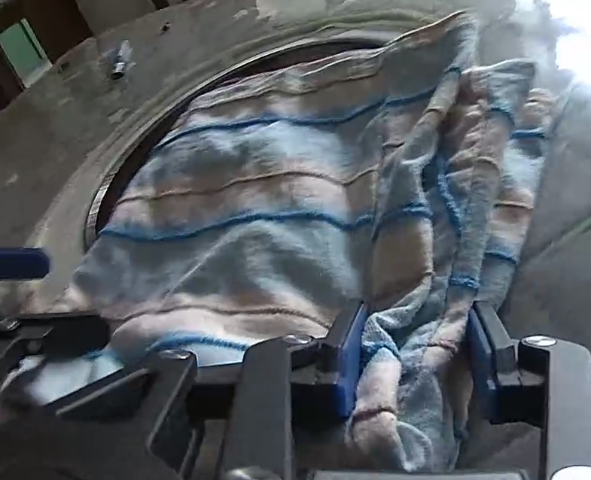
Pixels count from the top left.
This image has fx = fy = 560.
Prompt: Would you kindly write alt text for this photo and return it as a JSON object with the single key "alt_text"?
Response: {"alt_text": "Close-up of a striped cloth between the dark fingers of a gripper, lying on a grey surface with a curved rim."}

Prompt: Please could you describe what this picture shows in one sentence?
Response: A rumpled cloth with pale blue, beige and brighter blue stripes lies over a curved rim on a grey surface, with dark gripper fingers in the foreground.

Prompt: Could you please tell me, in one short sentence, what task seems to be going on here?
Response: The gripper seems to be handling a striped cloth, perhaps to pick it up or move it.

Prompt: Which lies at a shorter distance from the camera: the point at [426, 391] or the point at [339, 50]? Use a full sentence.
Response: Comparing the point at [426, 391] and the point at [339, 50], the smaller distance from the camera belongs to the point at [426, 391].

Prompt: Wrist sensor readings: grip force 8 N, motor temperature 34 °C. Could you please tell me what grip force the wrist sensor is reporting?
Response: The reported grip force is 8 N.

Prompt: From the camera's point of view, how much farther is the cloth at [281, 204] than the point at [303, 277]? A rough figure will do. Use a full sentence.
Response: The difference in camera distance, the cloth at [281, 204] minus the point at [303, 277], is 44 millimetres.

